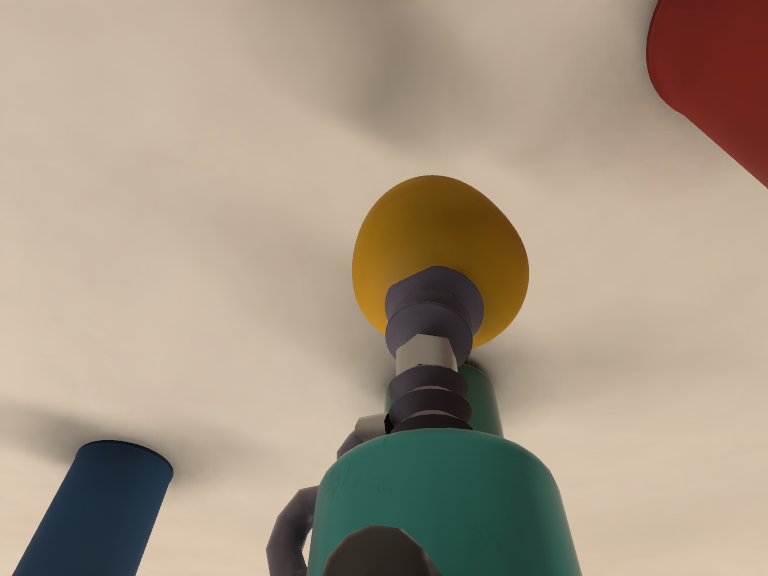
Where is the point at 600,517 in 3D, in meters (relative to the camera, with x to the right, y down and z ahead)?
(0.177, 0.188, 0.400)

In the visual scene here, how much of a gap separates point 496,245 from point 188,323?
0.630 feet

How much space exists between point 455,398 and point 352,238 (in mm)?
140

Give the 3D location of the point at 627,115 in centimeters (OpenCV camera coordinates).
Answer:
(9.1, -6.4, 18.2)

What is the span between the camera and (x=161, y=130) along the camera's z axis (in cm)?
18.9

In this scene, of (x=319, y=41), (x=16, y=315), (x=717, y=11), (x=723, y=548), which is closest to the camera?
(x=717, y=11)

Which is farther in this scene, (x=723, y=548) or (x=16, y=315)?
(x=723, y=548)

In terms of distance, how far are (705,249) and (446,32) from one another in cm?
15.3

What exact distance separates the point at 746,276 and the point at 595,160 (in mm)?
106

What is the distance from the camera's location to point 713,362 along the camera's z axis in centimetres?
27.2

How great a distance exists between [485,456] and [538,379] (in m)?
0.232

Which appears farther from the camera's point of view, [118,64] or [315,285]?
[315,285]

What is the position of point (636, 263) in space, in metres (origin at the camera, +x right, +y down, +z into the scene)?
(0.118, -0.011, 0.227)

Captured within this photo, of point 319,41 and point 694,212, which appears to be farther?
point 694,212

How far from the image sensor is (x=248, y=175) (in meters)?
0.201

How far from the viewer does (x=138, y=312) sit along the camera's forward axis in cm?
25.4

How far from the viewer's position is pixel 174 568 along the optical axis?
49.2cm

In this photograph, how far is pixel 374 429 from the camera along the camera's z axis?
9.3 centimetres

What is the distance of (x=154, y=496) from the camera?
334 millimetres

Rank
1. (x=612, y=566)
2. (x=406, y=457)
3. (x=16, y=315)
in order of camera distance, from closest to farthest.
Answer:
(x=406, y=457), (x=16, y=315), (x=612, y=566)

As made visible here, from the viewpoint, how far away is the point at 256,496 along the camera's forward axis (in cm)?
38.7

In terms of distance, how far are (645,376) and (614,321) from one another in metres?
0.054

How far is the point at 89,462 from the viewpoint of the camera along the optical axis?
0.324 meters
